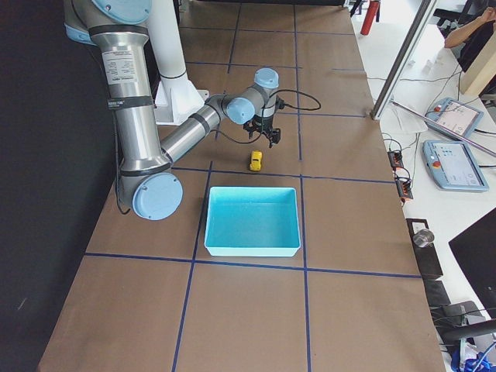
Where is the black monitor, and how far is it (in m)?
(474, 248), 0.906 m
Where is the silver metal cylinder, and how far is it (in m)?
(425, 237), 1.090 m
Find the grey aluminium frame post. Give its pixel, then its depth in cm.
(423, 12), 102.8 cm
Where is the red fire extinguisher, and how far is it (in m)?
(372, 12), 1.956 m
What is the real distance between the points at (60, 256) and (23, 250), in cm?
21.3
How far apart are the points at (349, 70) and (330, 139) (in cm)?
59.6
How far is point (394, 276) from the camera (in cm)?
99.5
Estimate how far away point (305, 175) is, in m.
1.244
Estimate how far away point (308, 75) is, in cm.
165.2
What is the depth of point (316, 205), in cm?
115.5
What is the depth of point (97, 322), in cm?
91.3
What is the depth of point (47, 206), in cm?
94.5
